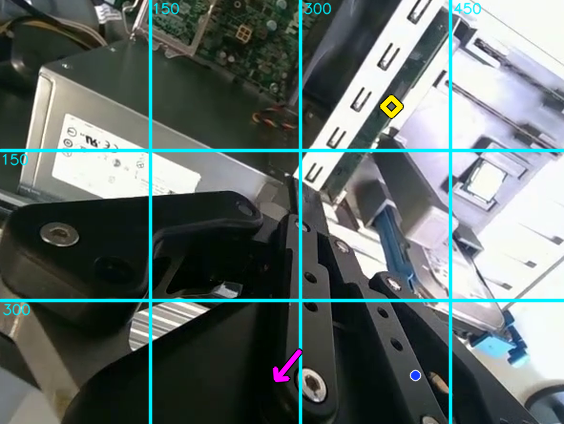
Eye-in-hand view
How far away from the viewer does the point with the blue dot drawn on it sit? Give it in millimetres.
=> The camera sees the point with the blue dot drawn on it at a depth of 74 millimeters.
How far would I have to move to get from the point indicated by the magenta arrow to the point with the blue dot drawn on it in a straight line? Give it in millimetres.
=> As the crow flies, the point indicated by the magenta arrow to the point with the blue dot drawn on it is 31 millimeters.
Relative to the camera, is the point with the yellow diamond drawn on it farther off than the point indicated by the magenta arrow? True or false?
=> True.
